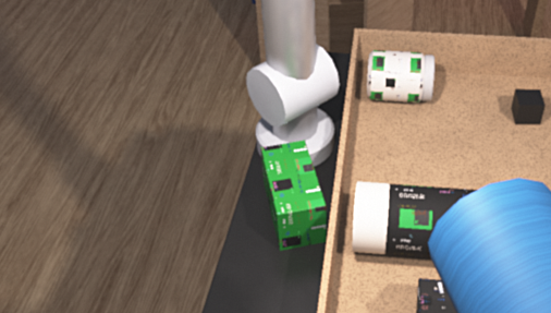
Using depth, how far is point <331, 146> from the block @ <527, 107>? Answer in centimetres. Answer: 29.9 cm
does the jar @ <400, 76> exceed 180 cm in distance from the camera Answer: No
What is the direct line distance between point <392, 110> and point <265, 115>? Answer in centimetres. Answer: 22.7 cm
distance camera the box @ <293, 195>
Answer in centimetres. Answer: 91.1 cm
How far is the jar @ <400, 76> away from the box @ <293, 195>? Answer in centimetres. Answer: 29.0 cm
Point <74, 268> is how far from point <478, 107>? Answer in centimetres. Answer: 140.2 cm
What's the range from the camera to point <478, 107>? Answer in centimetres. Answer: 111.4 cm
am i right that point <63, 153> is further from camera than point <331, 146> Answer: Yes
